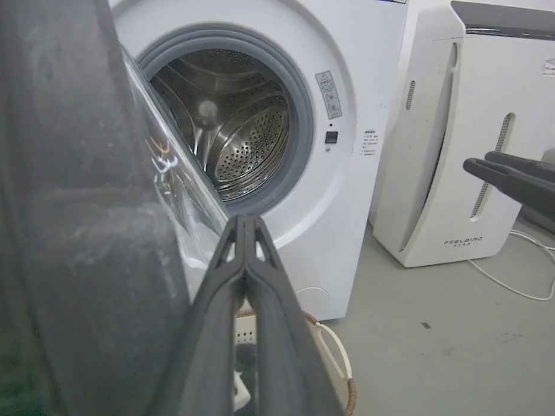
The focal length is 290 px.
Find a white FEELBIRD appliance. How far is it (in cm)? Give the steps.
Location: (468, 149)
Endpoints: (396, 118), (542, 155)
Apparent span = √((542 - 396)² + (155 - 118)²) = 151 px
Actual span ≈ 41.5 cm
Depth = focal length × actual span / apparent span = 290 × 41.5 / 151 = 79.7 cm
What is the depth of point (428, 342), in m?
0.691
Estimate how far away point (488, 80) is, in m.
0.680
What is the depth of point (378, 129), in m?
0.513
